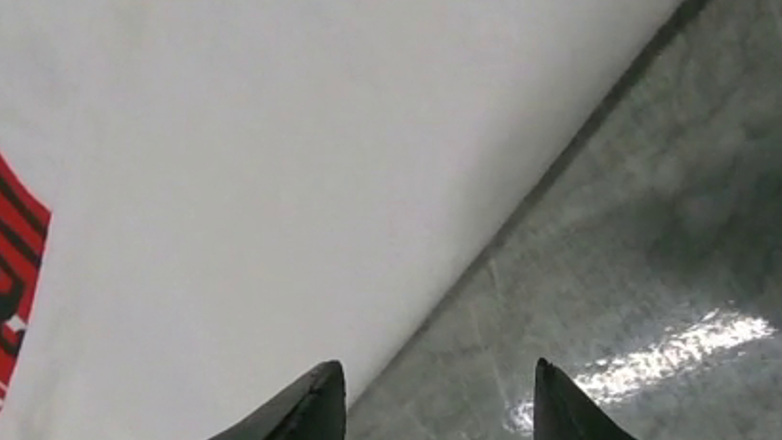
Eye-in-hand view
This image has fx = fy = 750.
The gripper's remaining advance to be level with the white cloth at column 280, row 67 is 8.8 cm.
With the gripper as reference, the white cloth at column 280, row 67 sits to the left.
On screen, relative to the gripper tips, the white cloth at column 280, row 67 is higher.
